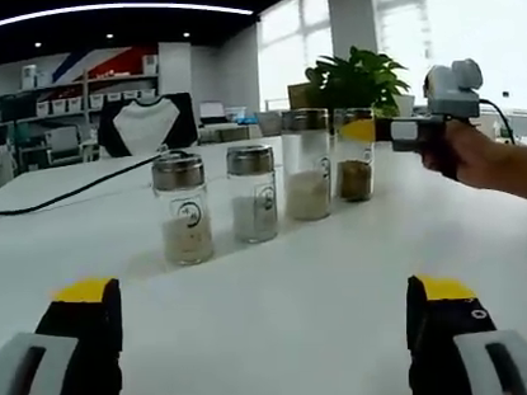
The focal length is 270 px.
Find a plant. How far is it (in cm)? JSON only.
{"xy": [363, 80], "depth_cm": 85.8}
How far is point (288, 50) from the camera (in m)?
3.647
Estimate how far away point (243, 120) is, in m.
3.462
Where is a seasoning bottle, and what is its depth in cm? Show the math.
Position in the image: (250, 163)
Edge pixels: (249, 145), (256, 241)
Apparent size = √((256 − 249)² + (241 − 145)²) = 96 px
Physical size ≈ 9.0 cm
Depth = focal length × physical size ÷ apparent size = 270 × 9.0 ÷ 96 = 25.3 cm
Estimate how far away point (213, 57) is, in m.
5.333
